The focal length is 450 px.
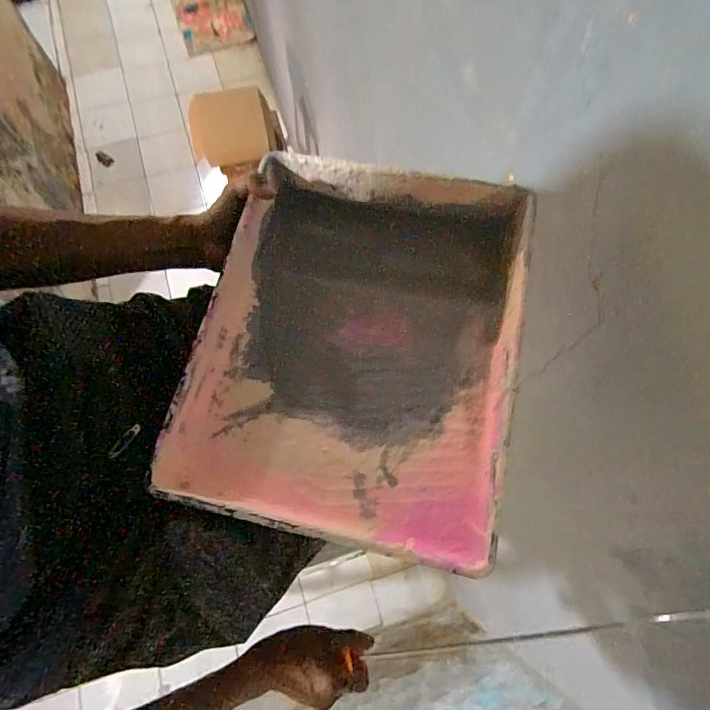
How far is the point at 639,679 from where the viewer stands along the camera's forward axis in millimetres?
692

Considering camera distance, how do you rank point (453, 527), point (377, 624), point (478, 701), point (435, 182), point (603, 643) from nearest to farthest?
point (453, 527)
point (435, 182)
point (603, 643)
point (478, 701)
point (377, 624)

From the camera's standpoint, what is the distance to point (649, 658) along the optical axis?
2.152ft

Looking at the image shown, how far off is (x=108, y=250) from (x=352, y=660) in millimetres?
490

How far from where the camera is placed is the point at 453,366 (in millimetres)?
427

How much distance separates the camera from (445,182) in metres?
0.450

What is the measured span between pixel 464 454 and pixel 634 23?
1.417 feet

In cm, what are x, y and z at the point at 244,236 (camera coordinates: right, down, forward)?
(-11.0, -11.7, 44.2)

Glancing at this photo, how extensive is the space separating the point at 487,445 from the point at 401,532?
0.105 m

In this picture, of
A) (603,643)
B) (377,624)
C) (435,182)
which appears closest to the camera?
(435,182)

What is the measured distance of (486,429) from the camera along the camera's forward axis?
39.2 cm

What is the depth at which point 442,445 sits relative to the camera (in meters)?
0.392

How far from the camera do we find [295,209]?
483 mm

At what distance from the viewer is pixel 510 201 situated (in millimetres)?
445

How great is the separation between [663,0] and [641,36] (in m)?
0.033

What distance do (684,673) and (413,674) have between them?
0.960 metres

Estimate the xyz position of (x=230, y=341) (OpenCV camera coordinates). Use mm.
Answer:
(-122, -13, 435)

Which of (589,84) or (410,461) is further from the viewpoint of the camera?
(589,84)

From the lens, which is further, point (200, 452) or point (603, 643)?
point (603, 643)

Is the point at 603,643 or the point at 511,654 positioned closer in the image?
the point at 603,643

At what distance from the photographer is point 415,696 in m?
1.212

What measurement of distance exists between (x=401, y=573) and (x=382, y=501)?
1.935 m

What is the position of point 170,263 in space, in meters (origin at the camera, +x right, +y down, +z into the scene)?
(-0.197, -0.098, 0.476)
